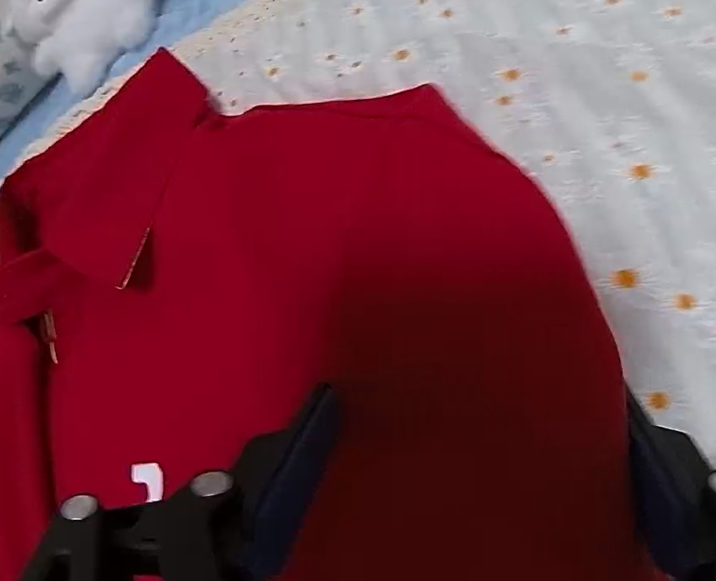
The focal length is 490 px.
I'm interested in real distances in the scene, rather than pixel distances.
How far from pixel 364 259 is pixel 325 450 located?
57 millimetres

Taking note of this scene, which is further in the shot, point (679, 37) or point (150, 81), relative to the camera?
point (150, 81)

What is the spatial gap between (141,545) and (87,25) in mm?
399

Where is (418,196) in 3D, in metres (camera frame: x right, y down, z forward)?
(0.018, -0.028, 0.143)

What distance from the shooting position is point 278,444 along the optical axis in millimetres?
100

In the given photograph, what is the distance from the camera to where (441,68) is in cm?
17.7

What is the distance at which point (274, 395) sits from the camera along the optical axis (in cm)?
14.4

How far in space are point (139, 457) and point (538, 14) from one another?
239mm

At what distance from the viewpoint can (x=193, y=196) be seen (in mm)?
194

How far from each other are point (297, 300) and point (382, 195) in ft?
0.138

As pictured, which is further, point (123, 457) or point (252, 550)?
point (123, 457)

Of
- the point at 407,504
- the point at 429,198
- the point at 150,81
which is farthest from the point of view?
the point at 150,81

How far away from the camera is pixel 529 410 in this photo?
0.342ft

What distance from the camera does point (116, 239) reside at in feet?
0.634

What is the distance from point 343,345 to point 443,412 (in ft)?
0.116

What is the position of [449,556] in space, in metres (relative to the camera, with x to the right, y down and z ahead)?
(0.019, 0.063, 0.101)

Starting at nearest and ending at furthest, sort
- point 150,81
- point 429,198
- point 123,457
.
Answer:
point 429,198, point 123,457, point 150,81

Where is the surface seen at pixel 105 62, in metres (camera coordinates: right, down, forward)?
(-0.220, -0.179, 0.331)

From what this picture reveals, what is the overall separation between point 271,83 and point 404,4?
0.249 ft

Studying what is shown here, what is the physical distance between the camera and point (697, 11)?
5.23 inches

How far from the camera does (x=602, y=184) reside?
132mm

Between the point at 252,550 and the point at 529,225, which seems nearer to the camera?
the point at 252,550

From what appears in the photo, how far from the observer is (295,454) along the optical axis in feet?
0.321
